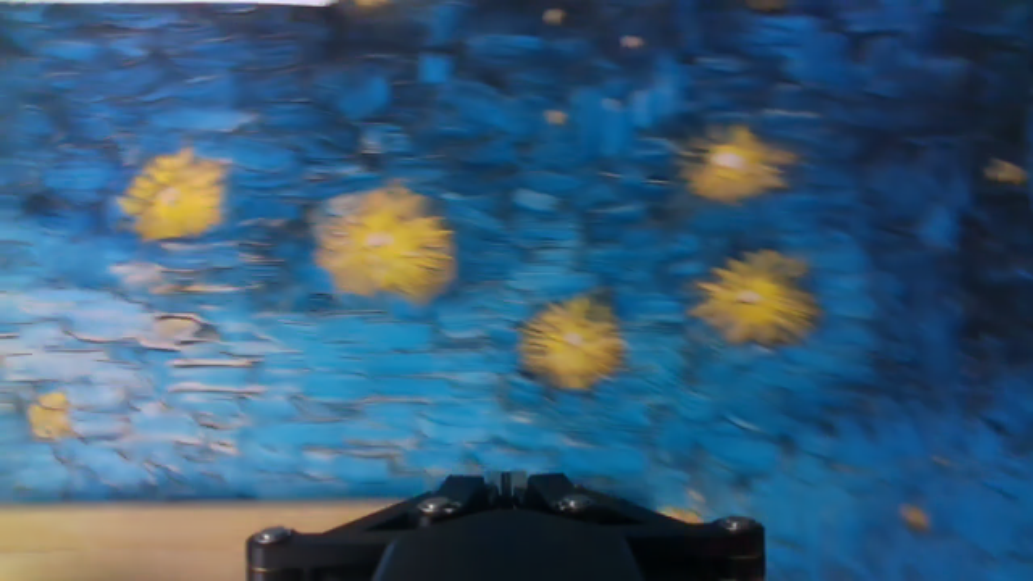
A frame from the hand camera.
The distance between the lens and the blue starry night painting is 36.8 centimetres.
